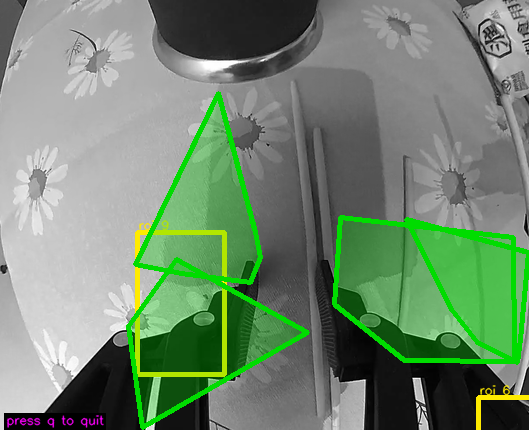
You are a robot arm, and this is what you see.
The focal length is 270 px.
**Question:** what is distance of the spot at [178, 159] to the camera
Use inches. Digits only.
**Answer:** 5.4

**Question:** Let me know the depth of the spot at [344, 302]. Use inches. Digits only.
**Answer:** 3.5

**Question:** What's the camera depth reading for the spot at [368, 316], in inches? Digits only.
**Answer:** 3.0

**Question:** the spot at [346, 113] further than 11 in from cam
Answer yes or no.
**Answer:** No.

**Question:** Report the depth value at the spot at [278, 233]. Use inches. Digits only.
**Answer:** 5.2

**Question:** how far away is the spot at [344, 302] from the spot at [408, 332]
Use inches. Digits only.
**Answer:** 2.9

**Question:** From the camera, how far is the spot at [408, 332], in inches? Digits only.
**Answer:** 5.0

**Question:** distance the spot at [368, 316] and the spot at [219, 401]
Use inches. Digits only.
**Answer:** 4.0

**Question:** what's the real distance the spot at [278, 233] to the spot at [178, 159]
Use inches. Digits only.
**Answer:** 2.6

